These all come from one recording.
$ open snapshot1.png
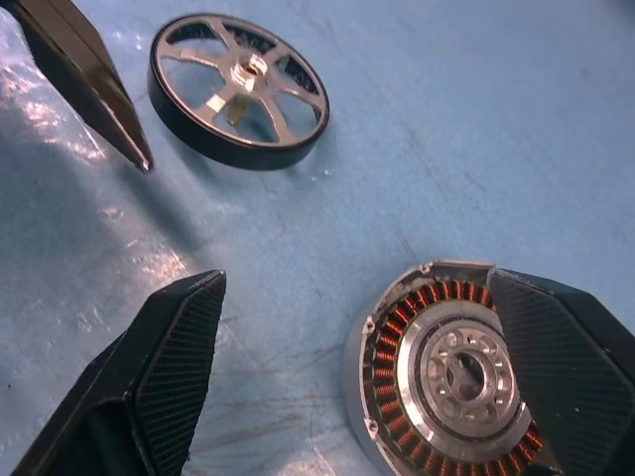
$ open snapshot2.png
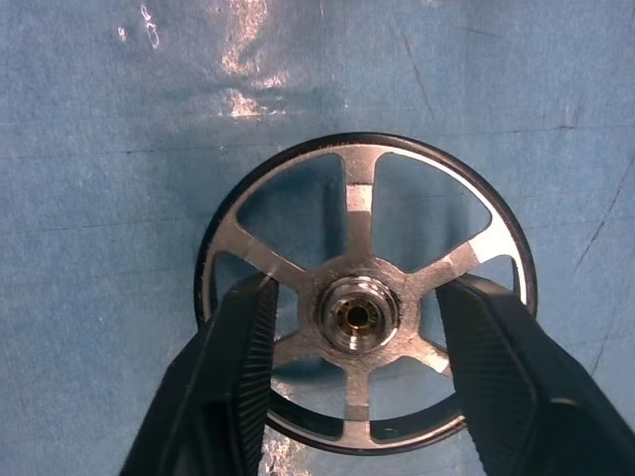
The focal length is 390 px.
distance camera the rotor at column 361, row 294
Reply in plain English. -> It's about 3.7 inches away.
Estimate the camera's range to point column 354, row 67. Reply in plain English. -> Close to 4.6 inches.
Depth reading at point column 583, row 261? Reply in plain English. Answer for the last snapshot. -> The camera is 5.7 inches from point column 583, row 261.
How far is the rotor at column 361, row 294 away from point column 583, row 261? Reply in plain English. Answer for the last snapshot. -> approx 4.1 inches
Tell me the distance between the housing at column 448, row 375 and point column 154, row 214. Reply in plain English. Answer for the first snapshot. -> It's about 5.9 inches.
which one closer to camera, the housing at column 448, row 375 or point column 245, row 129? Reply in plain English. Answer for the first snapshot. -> The housing at column 448, row 375 sits closer.
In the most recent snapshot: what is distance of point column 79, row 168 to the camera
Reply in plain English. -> 4.4 inches from the camera.
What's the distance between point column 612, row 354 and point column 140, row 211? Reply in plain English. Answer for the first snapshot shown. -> About 7.0 inches apart.
